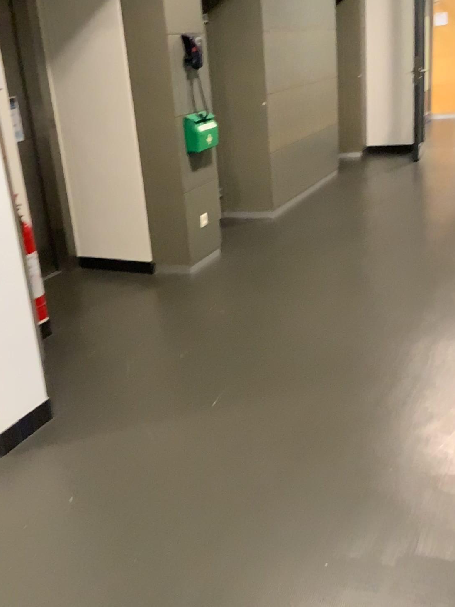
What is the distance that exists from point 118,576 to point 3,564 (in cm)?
38

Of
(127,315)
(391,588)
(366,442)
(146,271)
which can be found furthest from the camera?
(146,271)

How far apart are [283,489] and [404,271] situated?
2.46m

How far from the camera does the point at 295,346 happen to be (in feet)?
11.3

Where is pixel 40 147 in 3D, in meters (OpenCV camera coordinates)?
(-1.33, -1.11, 4.65)

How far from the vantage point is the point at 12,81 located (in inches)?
174

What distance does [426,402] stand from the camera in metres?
2.83

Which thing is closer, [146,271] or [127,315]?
[127,315]

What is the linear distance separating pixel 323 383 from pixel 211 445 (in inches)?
26.8

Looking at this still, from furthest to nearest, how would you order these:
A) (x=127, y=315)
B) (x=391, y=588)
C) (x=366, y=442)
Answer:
(x=127, y=315) > (x=366, y=442) > (x=391, y=588)

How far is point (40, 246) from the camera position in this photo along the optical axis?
4881 millimetres

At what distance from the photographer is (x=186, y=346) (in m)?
3.57

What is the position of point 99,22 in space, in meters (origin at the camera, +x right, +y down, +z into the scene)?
(-0.83, -1.82, 4.20)

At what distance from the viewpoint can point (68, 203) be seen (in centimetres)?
477

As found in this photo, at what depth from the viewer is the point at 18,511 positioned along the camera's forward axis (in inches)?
92.3

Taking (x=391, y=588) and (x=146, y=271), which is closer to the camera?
(x=391, y=588)

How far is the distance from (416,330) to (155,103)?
7.27ft

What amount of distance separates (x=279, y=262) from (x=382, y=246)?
0.82 meters

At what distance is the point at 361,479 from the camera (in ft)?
7.74

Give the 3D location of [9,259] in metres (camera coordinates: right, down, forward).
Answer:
(-0.87, -0.18, 2.62)

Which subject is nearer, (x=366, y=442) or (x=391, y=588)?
(x=391, y=588)

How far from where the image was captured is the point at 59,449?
270 cm

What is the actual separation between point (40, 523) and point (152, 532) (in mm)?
398
